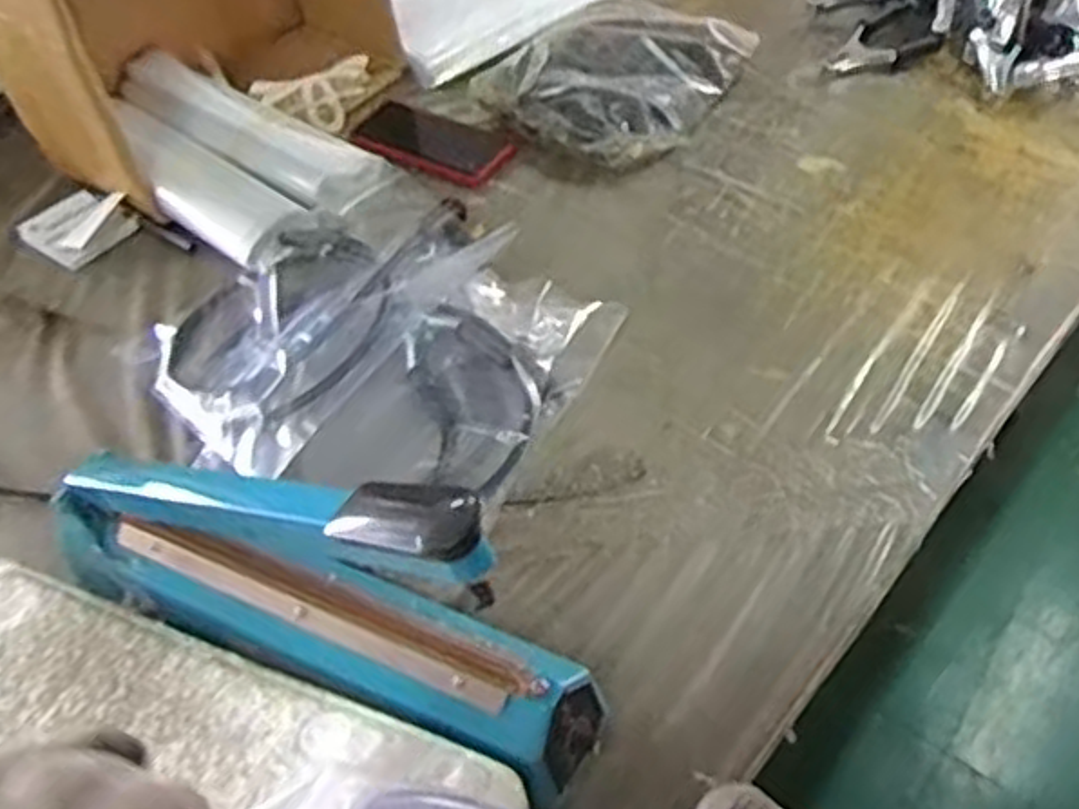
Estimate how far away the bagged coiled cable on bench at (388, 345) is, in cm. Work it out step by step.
Opposite edges: (203, 300), (499, 506)
Physical span: about 30.5 cm
Apparent span = sqrt((499 - 203)^2 + (506 - 300)^2) = 361 px
Focal length: about 1040 px
Distance = focal length * physical span / apparent span = 1040 * 30.5 / 361 = 87.9 cm
